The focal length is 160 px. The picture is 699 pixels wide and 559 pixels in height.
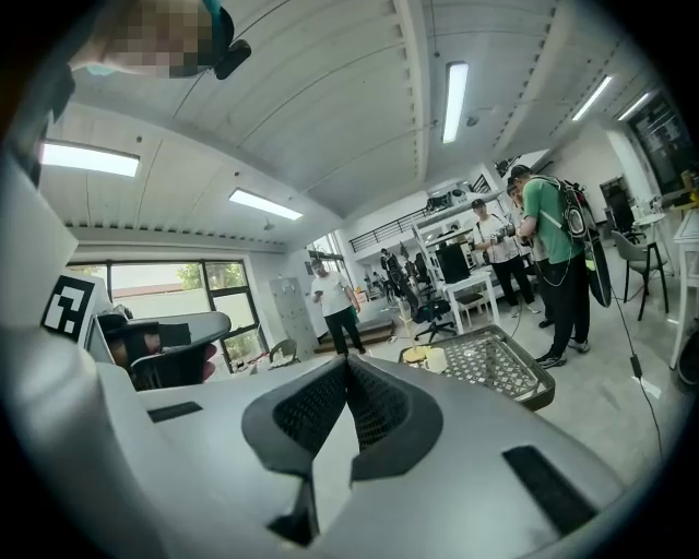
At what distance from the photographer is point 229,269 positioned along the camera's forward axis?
3108 millimetres

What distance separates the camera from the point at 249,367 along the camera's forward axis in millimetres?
2466

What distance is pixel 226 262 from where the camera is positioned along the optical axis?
306.2 cm

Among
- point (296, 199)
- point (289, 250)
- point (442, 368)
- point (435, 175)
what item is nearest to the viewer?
point (442, 368)

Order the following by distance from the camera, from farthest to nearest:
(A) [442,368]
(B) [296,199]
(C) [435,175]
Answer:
(C) [435,175]
(B) [296,199]
(A) [442,368]

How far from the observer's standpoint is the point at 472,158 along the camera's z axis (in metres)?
2.574

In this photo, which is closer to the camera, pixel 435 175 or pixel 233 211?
pixel 233 211

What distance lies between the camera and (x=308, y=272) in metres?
5.043

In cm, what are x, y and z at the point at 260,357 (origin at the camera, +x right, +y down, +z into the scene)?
(-172.8, 155.9, 276.4)

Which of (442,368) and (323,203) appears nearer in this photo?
(442,368)

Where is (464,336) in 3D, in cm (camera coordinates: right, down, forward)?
(69.6, 36.6, 85.2)

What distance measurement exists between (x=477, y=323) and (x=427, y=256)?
1.337 meters

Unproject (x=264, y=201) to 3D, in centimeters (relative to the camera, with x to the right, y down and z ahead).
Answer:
(-105.9, -93.7, 181.0)

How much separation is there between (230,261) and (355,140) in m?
3.356

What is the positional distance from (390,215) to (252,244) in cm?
578.4

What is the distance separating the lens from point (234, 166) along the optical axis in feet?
4.262

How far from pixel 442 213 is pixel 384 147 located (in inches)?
57.43

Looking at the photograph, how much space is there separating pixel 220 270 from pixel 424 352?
3.772 metres

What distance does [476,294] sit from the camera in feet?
7.018

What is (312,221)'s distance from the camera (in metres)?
3.590

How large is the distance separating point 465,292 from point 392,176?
8.064 feet

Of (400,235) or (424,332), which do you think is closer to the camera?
(424,332)

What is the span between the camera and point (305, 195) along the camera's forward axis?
2347 millimetres
